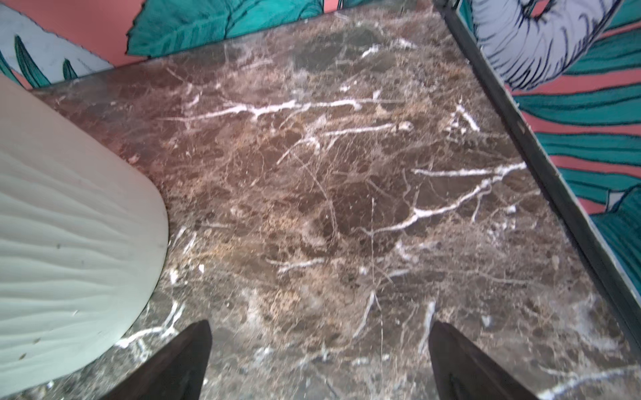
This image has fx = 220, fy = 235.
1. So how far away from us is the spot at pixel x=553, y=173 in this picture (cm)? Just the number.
27.4
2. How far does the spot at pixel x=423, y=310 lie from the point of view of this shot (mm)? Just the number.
203
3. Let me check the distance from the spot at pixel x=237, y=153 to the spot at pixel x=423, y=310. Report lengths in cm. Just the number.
25.9
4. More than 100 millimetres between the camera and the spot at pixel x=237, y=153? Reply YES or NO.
YES
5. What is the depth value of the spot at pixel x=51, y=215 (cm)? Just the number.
14.0
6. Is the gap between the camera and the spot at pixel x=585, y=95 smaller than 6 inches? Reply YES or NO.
NO
